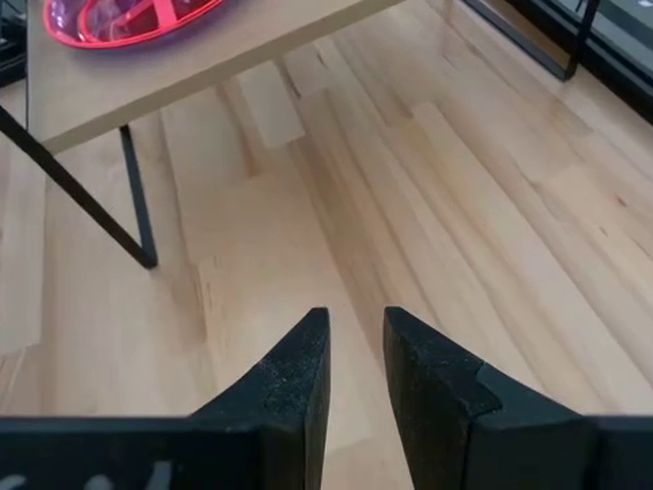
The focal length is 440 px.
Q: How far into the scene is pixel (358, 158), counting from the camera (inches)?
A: ~15.5 in
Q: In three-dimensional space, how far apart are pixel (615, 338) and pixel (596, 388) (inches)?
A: ~1.4 in
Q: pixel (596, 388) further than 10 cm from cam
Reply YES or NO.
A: YES
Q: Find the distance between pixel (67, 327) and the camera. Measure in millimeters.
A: ~361 mm
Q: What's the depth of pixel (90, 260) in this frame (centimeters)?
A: ~39.3 cm
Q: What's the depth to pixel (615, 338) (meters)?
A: ~0.277 m
